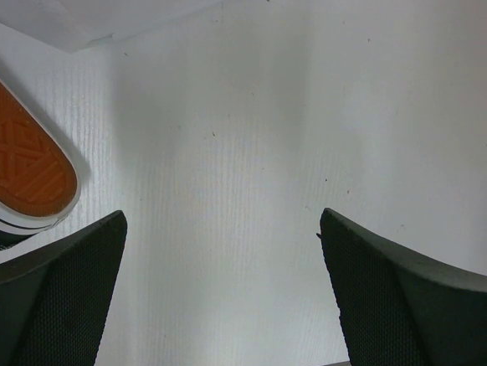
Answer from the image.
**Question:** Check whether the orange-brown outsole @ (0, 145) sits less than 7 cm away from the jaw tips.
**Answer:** no

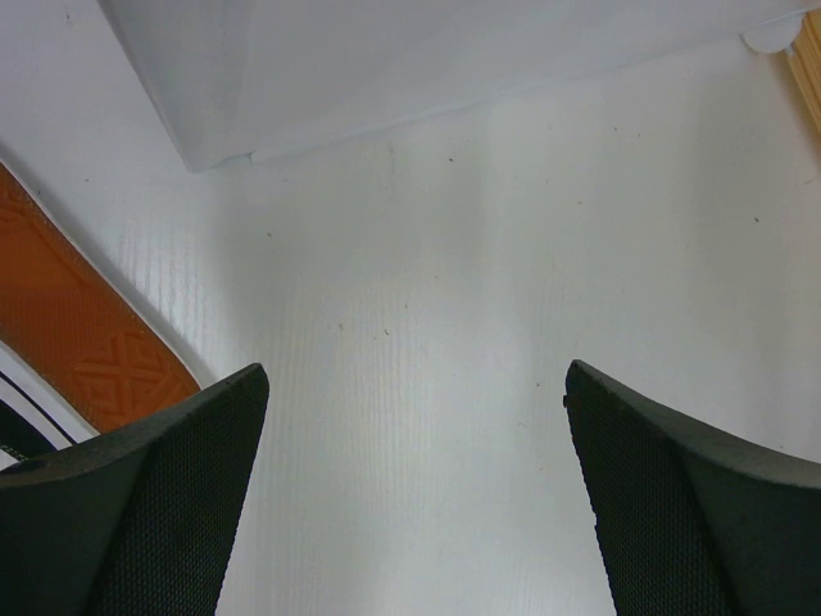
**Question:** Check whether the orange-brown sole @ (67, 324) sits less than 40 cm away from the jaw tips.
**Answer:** yes

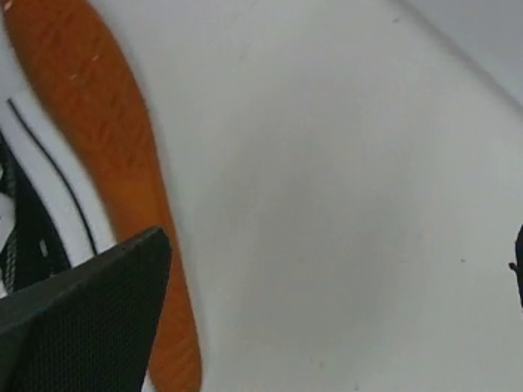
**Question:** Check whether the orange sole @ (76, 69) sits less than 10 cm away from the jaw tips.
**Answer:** no

